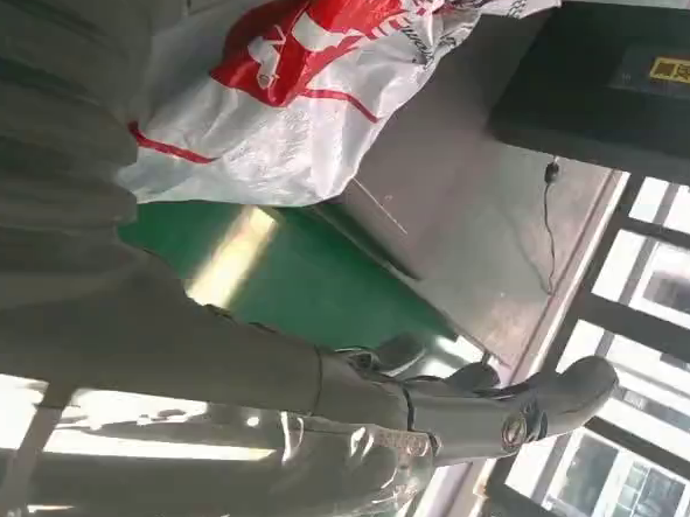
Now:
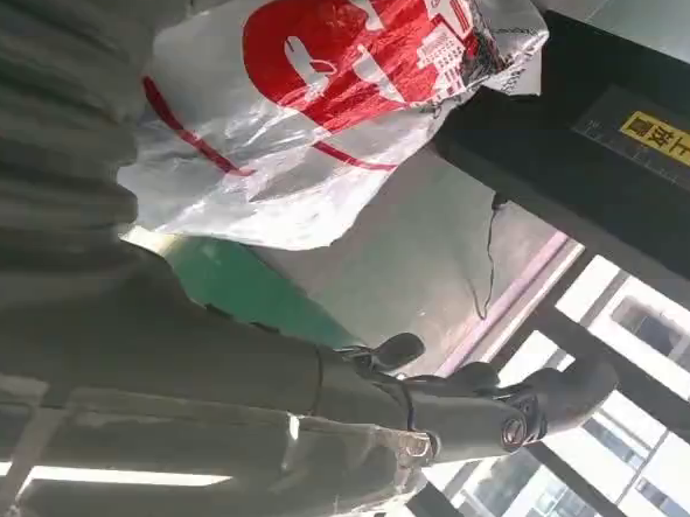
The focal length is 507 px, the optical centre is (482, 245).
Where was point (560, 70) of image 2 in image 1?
[582, 44]
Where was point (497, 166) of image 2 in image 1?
[557, 131]
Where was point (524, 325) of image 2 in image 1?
[567, 317]
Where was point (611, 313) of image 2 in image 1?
[644, 291]
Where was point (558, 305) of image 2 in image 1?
[594, 290]
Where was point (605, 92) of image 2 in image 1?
[627, 51]
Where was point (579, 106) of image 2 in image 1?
[609, 67]
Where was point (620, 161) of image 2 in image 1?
[657, 99]
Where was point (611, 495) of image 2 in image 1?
out of view
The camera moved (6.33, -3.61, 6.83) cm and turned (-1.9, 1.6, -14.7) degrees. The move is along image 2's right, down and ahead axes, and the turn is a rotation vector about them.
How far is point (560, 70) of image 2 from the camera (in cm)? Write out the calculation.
In image 1: (582, 44)
Lens distortion: small
Without the rotation = (582, 44) rotated by (1.9, -1.6, 14.7) degrees = (619, 56)
Parallax in x = 619 - 560 = 59 px
Pixels from centre = 619 - 482 = 137 px
Depth = (focal length * move right - pixels from centre * move ahead) / parallax = (507 * 6.33 - 137 * 6.83) / 59 = (3209.31 - 935.71) / 59 = 2273.6 / 59 = 38.5 cm
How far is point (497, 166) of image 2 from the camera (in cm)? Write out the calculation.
In image 1: (557, 131)
Lens distortion: small
Without the rotation = (557, 131) rotated by (1.9, -1.6, 14.7) degrees = (572, 135)
Parallax in x = 572 - 497 = 75 px
Pixels from centre = 572 - 482 = 90 px
Depth = (focal length * move right - pixels from centre * move ahead) / parallax = (507 * 6.33 - 90 * 6.83) / 75 = (3209.31 - 614.7) / 75 = 2594.61 / 75 = 34.6 cm
